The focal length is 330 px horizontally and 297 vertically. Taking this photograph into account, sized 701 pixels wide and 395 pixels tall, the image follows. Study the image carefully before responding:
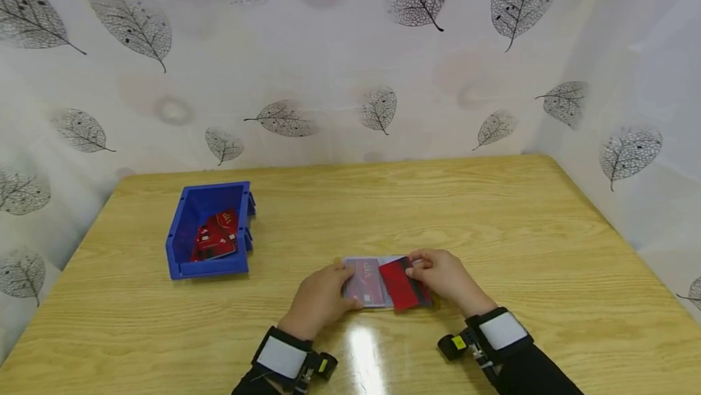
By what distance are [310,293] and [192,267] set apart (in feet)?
0.71

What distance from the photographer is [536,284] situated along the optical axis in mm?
549

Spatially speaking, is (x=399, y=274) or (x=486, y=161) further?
(x=486, y=161)

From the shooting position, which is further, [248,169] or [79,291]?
[248,169]

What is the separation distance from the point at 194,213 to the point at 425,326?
1.502 ft

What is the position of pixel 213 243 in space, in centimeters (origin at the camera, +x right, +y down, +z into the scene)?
(-24.8, 9.1, 58.5)

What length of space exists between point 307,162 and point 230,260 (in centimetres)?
30.9

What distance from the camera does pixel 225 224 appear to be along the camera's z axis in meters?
0.61

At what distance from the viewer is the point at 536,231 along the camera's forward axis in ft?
2.05

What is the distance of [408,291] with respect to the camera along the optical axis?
20.37 inches

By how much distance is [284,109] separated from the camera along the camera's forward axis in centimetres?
61.0

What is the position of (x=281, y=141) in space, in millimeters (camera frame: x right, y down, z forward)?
(-148, -132, 680)

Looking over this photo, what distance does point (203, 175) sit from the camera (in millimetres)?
721

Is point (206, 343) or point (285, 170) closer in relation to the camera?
point (206, 343)

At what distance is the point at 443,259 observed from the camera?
0.49 metres

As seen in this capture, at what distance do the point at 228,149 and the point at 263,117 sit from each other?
0.408 feet

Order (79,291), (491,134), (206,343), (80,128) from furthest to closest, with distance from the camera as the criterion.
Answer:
(491,134), (80,128), (79,291), (206,343)

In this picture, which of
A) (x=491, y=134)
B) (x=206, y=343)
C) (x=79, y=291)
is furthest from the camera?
(x=491, y=134)

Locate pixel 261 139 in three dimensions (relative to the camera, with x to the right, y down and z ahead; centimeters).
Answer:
(-18.8, -13.6, 66.7)

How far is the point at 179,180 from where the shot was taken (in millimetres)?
711

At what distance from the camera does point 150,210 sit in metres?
0.66

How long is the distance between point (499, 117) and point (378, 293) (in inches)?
18.20

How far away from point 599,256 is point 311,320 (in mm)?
507
